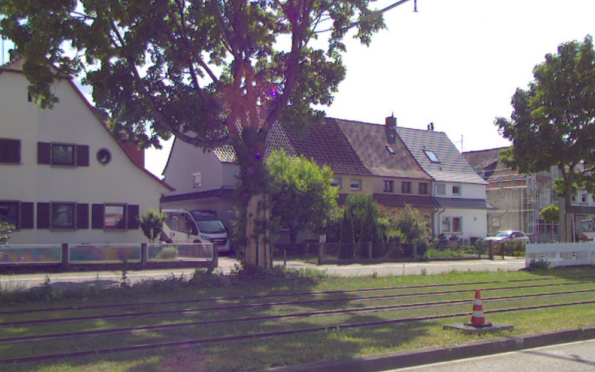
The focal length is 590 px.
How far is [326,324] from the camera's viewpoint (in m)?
9.11

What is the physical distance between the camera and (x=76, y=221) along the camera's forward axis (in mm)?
27772

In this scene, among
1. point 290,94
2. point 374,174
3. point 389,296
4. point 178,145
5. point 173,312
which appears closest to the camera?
point 173,312

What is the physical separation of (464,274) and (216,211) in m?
20.5

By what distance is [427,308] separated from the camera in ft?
37.6

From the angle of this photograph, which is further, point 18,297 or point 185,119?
point 185,119

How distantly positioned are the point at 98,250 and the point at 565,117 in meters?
21.4

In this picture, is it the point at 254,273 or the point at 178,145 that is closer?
the point at 254,273

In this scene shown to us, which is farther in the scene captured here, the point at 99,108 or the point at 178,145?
the point at 178,145

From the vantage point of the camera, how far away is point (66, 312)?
1028cm

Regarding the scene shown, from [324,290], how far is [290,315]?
4382 millimetres

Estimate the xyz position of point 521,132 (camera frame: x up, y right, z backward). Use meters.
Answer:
(2.20, 9.60, -26.83)

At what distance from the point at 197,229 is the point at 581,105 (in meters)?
20.0

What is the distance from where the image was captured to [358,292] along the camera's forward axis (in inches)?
564

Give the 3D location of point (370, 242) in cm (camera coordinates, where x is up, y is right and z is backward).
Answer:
(-288, 372, -3116)

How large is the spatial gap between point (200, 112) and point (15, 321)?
31.7 ft

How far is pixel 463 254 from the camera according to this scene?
115 ft

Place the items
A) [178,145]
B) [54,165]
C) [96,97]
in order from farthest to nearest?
[178,145] > [54,165] > [96,97]

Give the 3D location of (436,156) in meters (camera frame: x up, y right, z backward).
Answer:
(2.44, 11.77, -52.32)

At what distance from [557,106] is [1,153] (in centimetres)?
2474

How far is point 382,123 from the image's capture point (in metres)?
52.0

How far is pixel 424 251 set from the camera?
3362 cm

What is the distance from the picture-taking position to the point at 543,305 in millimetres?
11901
